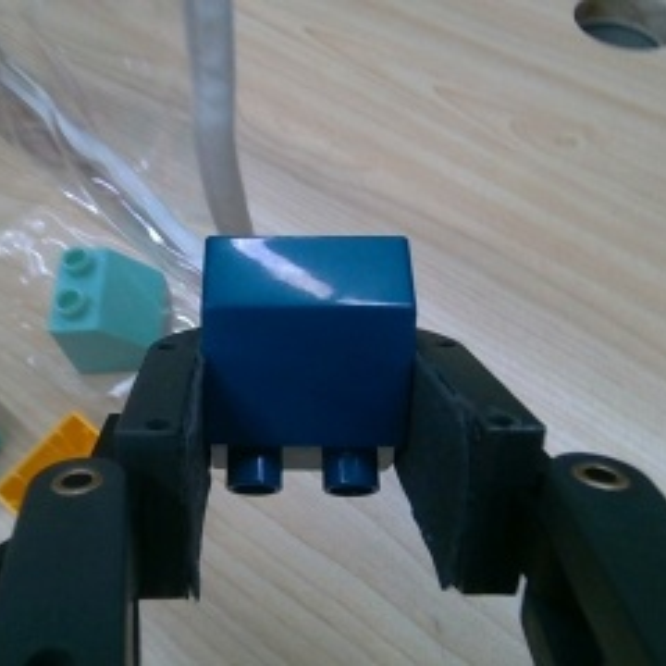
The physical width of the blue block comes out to three centimetres.
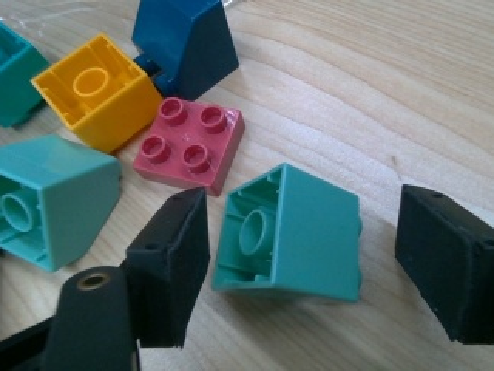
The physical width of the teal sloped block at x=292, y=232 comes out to four centimetres.
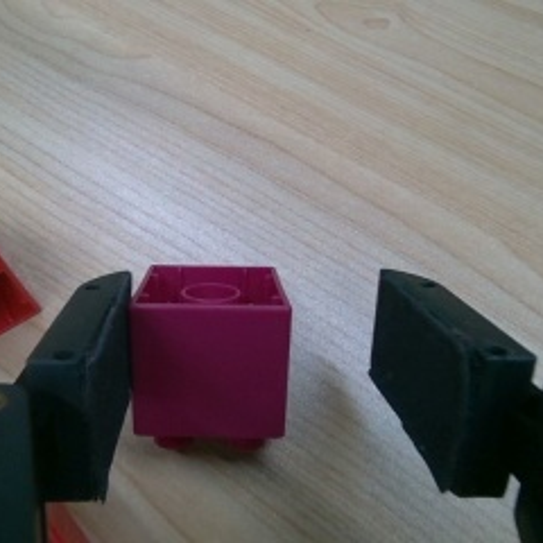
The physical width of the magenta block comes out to three centimetres.
